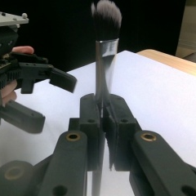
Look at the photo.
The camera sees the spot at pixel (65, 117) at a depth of 14.0 inches.
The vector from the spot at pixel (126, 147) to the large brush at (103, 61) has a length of 1.6 inches.
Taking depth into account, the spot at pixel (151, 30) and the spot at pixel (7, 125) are 38.8 inches apart.
